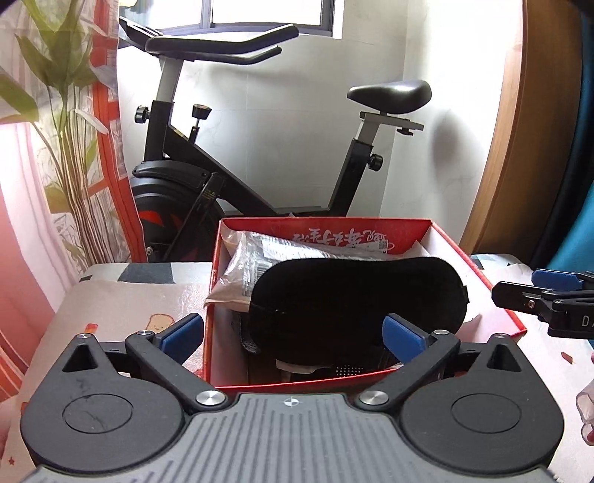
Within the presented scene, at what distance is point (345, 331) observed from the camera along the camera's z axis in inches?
8.63

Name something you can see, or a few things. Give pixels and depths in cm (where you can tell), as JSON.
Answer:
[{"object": "red box", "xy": [479, 267]}, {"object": "exercise bike", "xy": [213, 168], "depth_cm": 74.9}]

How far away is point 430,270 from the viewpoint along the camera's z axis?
0.26m

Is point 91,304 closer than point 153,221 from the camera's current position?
Yes

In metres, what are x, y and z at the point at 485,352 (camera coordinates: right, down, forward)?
(0.065, 0.034, 0.073)

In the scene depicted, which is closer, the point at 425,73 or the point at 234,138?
the point at 425,73

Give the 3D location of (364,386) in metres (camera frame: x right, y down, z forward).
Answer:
(0.051, 0.097, 0.178)

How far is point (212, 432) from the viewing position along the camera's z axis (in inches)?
1.86

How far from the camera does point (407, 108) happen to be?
630 millimetres

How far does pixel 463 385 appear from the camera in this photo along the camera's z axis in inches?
2.24

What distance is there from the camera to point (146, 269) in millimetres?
450

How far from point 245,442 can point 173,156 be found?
31.52 inches

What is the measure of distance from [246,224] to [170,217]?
0.55 m

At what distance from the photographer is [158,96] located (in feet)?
1.97

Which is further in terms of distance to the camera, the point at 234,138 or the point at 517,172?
the point at 234,138

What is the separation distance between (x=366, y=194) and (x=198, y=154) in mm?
749

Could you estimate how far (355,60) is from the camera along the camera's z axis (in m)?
0.84

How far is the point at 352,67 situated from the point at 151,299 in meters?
1.00
